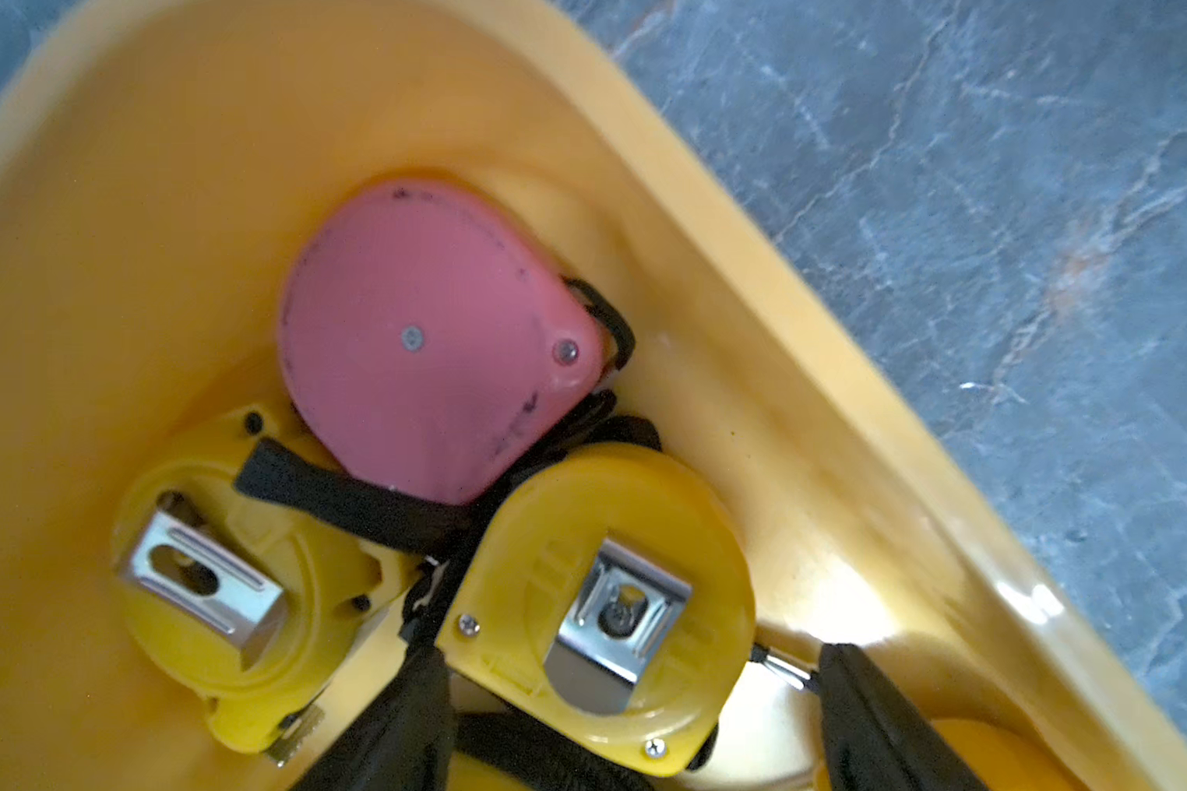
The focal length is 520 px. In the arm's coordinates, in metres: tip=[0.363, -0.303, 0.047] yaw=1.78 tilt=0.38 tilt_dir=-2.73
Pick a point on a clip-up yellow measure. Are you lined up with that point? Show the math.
Clip-up yellow measure: pixel (601, 614)
Spot straight below the gripper: (627, 673)
Gap right in the picture: about -0.005 m
Gap up in the picture: about 0.011 m
Picture right, in the arm's axes = (cos(yaw), sin(yaw)) = (cos(1.78), sin(1.78)) = (-0.208, 0.978)
Picture up, in the arm's axes = (-sin(yaw), cos(yaw)) = (-0.978, -0.208)
Move = gap right * picture right + gap up * picture up = -0.005 * (-0.208, 0.978) + 0.011 * (-0.978, -0.208) = (-0.010, -0.007) m
New position = tip + move = (0.363, -0.303) + (-0.010, -0.007) = (0.353, -0.310) m
Distance to move = sqrt((-0.010)^2 + (-0.007)^2) = 0.012 m
Lined up (within 0.02 m)? 0.012 < 0.02, so yes
